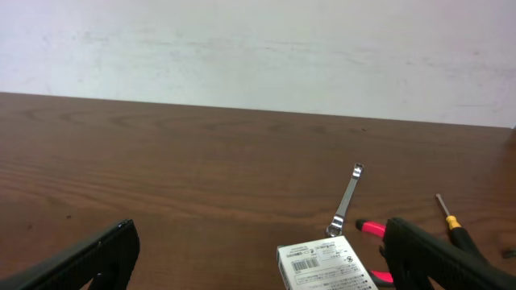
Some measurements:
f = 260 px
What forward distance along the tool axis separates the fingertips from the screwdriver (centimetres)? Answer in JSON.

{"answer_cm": 15.5}

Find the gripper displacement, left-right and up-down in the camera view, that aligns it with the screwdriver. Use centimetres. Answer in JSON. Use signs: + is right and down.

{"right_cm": 23.5, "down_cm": 15.3}

